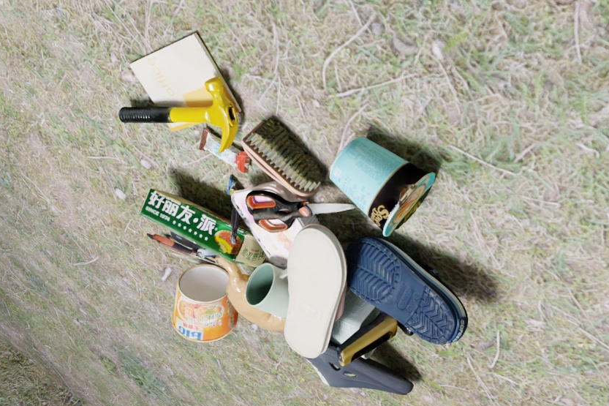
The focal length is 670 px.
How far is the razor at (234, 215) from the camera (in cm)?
121.3
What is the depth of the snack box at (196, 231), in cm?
129.9
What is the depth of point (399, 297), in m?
1.019
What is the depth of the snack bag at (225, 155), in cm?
118.3
